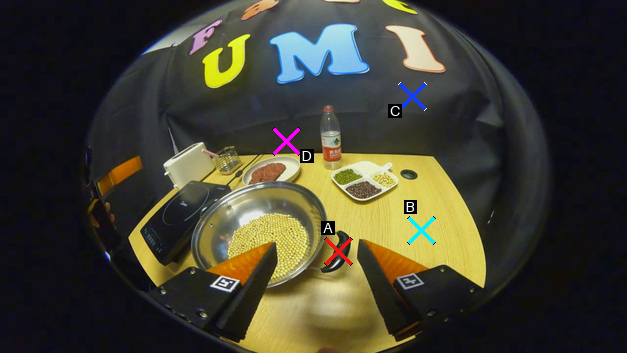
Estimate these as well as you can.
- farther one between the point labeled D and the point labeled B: the point labeled D
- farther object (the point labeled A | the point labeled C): the point labeled C
